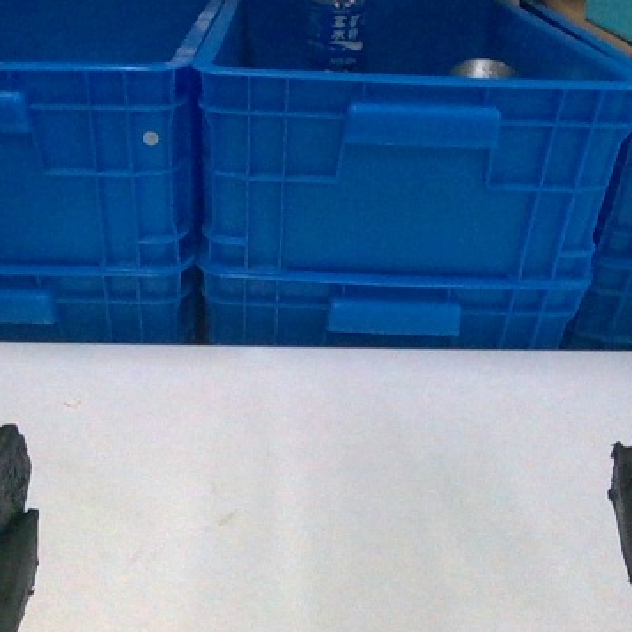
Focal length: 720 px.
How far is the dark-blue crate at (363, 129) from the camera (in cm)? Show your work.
True size ≈ 29.7 cm
Edges: (204, 125), (621, 138)
Size in pixels = √((621 - 204)² + (138 - 125)²) = 417 px
Depth = focal length × true size / size in pixels = 720 × 29.7 / 417 = 51.3 cm
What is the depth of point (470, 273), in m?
0.562
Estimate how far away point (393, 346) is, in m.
0.589
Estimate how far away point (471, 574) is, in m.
0.389
